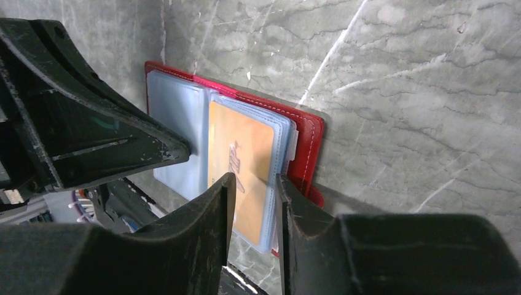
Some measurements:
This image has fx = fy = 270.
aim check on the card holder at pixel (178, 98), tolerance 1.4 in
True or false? false
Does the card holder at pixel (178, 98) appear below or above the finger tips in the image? The card holder at pixel (178, 98) appears above the finger tips in the image.
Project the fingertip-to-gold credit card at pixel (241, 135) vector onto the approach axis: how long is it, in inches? That'd be 1.0 in.
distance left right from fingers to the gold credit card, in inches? That's 0.3 in to the left.
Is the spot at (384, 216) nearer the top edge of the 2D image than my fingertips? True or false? False.
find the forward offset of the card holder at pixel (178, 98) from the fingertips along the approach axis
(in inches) Roughly 2.7 in ahead of the tips.
